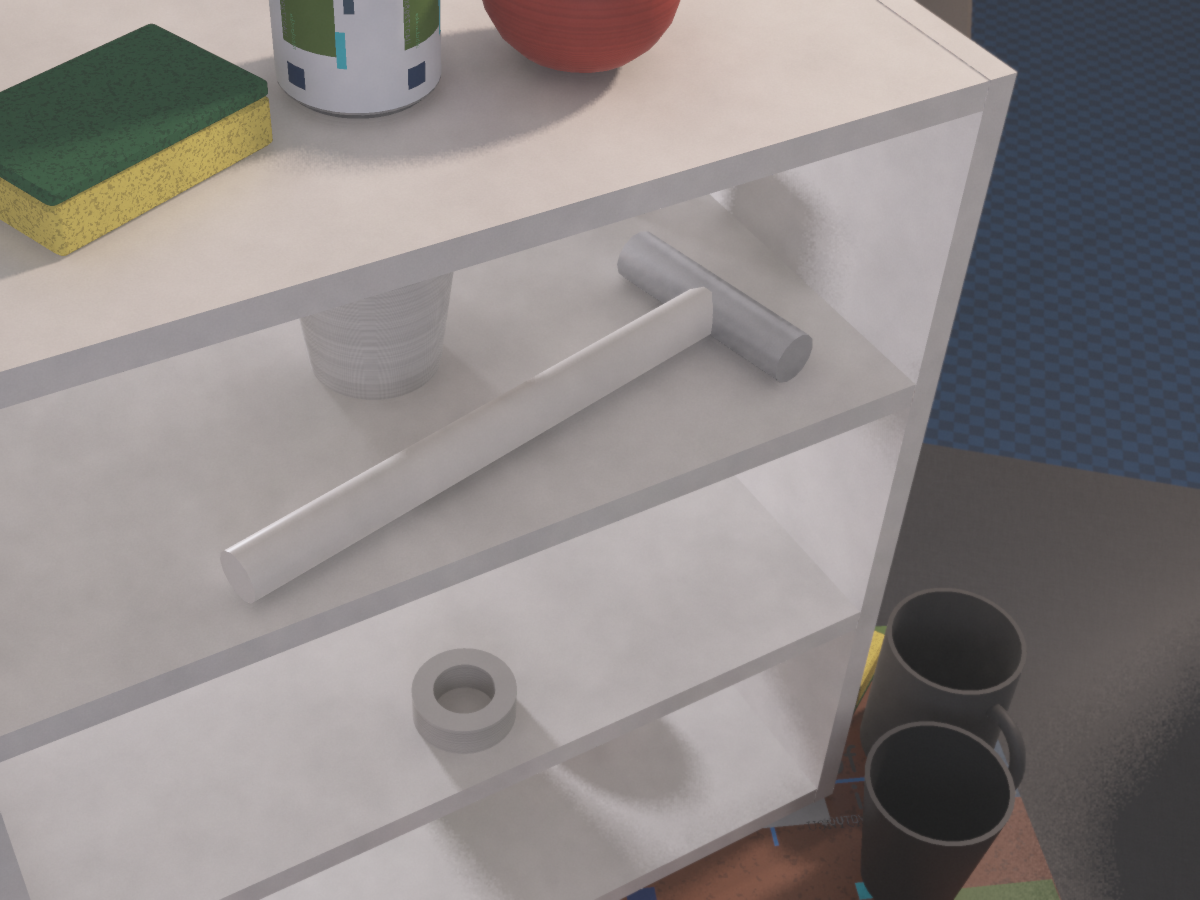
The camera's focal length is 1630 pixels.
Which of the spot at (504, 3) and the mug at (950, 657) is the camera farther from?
the mug at (950, 657)
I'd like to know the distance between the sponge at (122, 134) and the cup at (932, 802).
65.8 cm
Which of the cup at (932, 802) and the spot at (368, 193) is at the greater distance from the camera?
the cup at (932, 802)
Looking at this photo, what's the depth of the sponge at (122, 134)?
57.2 cm
